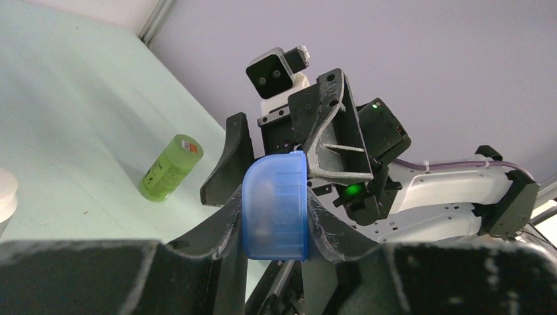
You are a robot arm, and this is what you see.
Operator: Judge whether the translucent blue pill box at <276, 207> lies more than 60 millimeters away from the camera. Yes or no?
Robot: yes
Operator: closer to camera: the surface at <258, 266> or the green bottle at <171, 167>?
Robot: green bottle at <171, 167>
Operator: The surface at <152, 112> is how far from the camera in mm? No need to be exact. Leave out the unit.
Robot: 598
